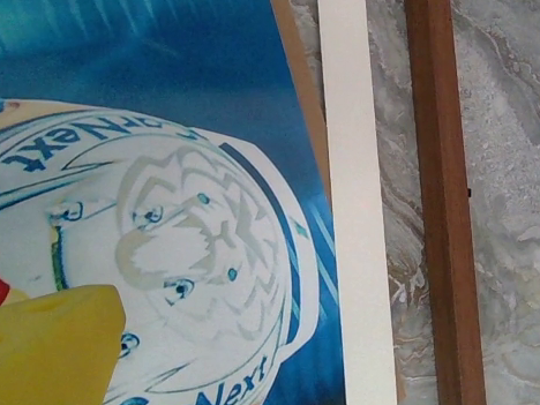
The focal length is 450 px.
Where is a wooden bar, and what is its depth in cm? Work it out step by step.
Location: (450, 255)
Opposite edges: (417, 142), (461, 138)
Apparent size = sqrt((461 - 417)^2 + (142 - 138)^2) = 44 px
Actual size ≈ 2.1 cm
Distance from the camera = focal length * actual size / apparent size = 450 * 2.1 / 44 = 21.5 cm
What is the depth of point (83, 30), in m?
0.14
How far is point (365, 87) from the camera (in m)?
0.20
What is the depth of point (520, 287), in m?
0.24
